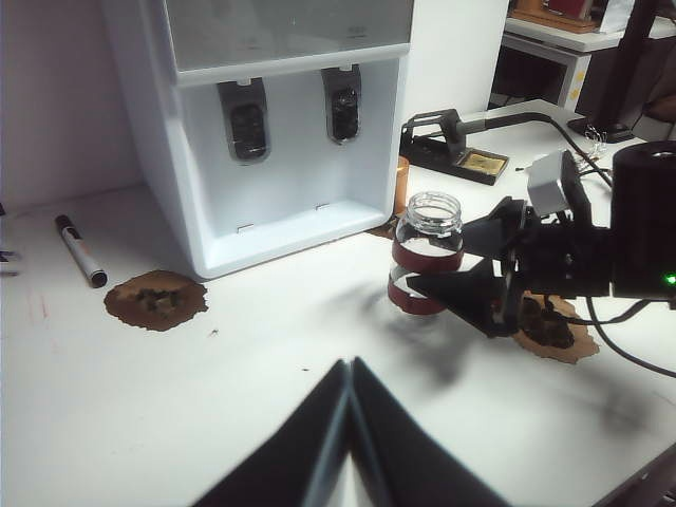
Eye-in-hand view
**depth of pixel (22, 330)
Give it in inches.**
About 18.7 inches.

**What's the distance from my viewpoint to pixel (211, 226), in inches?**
It's about 21.2 inches away.

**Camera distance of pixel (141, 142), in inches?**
23.9 inches from the camera.

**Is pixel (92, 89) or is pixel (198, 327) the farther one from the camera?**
That's pixel (92, 89).

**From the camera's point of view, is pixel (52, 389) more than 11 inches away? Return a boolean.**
true

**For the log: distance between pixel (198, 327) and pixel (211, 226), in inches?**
Around 4.8 inches, point to point.

